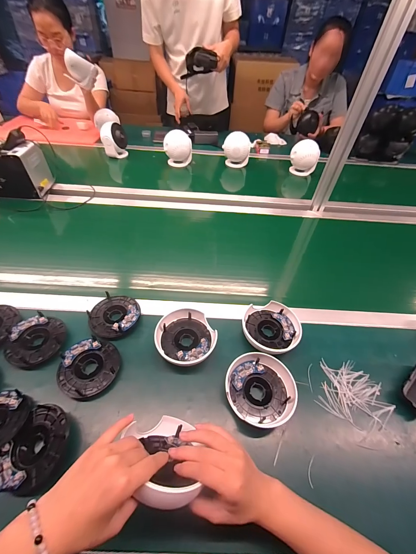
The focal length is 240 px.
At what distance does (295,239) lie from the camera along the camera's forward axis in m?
1.029

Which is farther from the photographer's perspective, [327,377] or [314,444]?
[327,377]

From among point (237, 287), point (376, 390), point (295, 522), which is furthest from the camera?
point (237, 287)

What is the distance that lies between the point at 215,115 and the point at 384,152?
943 millimetres

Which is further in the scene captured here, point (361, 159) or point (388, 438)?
point (361, 159)

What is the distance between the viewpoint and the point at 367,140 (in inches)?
47.53

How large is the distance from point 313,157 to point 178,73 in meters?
0.897

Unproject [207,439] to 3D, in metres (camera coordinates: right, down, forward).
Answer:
(0.000, 0.200, 0.295)

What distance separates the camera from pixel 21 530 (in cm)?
19.8

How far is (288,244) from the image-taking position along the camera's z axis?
3.528 feet

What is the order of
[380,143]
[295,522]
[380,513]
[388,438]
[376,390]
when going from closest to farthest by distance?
[295,522]
[380,513]
[388,438]
[376,390]
[380,143]

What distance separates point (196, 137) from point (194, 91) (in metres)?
0.301

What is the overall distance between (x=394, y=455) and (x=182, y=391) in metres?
0.356

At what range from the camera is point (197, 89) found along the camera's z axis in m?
1.335

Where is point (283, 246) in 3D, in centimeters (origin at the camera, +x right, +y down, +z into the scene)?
(34.4, -13.9, 109.0)

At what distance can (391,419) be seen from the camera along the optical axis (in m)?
0.416

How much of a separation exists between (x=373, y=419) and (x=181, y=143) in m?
1.100

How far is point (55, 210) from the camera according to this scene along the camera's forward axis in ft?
2.924

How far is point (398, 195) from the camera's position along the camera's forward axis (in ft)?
4.369

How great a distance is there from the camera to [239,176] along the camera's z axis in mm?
1143

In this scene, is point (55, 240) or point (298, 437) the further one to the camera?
point (55, 240)

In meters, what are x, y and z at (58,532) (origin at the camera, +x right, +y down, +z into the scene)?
(-0.125, 0.214, 0.201)

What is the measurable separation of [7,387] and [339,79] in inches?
80.85
